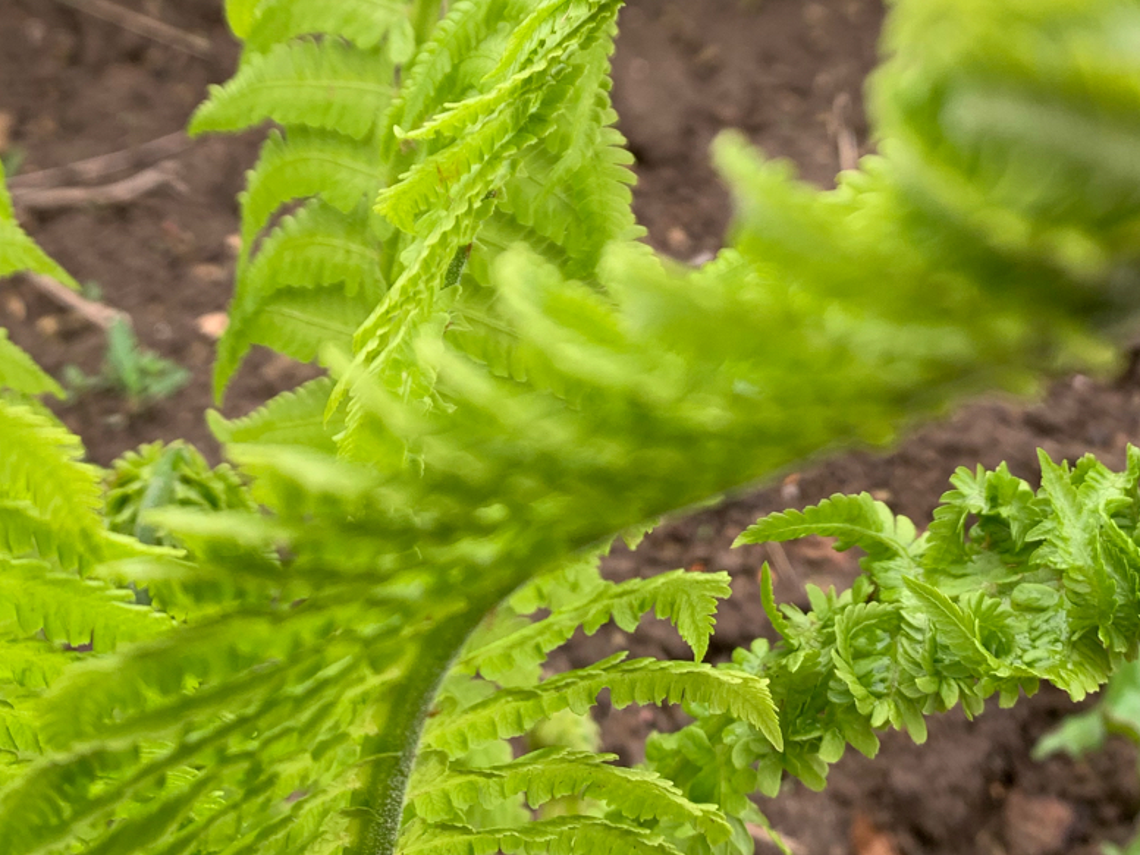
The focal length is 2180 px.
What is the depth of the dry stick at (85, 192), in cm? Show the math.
Endpoints: (15, 207), (177, 177)
Actual size: about 7.1 cm
Size in the image = sqrt((177 - 15)^2 + (207 - 177)^2) = 165 px
Depth = focal length * actual size / size in the image = 2180 * 7.1 / 165 = 93.8 cm
